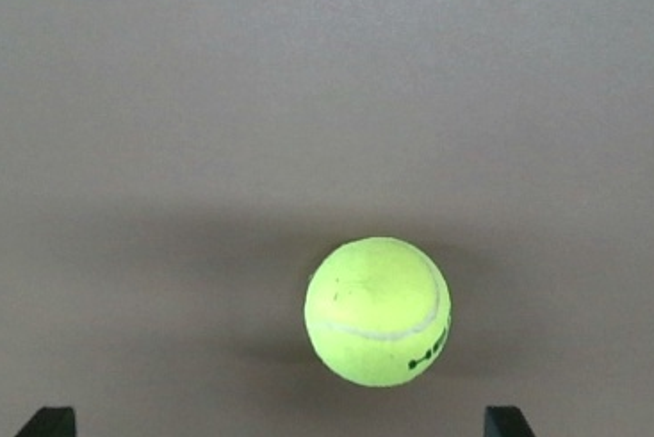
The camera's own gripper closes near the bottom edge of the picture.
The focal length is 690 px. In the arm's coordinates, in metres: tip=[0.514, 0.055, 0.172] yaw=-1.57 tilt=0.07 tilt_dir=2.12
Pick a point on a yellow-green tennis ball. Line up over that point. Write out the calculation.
Yellow-green tennis ball: pixel (378, 302)
Going straight down, the gripper lands at: (323, 256)
Offset right in the picture: about 0.024 m
Offset up in the picture: about -0.012 m
Picture right, in the arm's axes = (cos(yaw), sin(yaw)) = (cos(-1.57), sin(-1.57)) = (0.001, -1.000)
Picture up, in the arm's axes = (-sin(yaw), cos(yaw)) = (1.000, 0.001)
Move = offset right * picture right + offset up * picture up = 0.024 * (0.001, -1.000) + (-0.012) * (1.000, 0.001) = (-0.012, -0.024) m
Target = tip + move = (0.514, 0.055) + (-0.012, -0.024) = (0.502, 0.031) m
Distance to move = sqrt((-0.012)^2 + (-0.024)^2) = 0.027 m
Lined up before moving (within 0.02 m)? 0.027 >= 0.02, so no
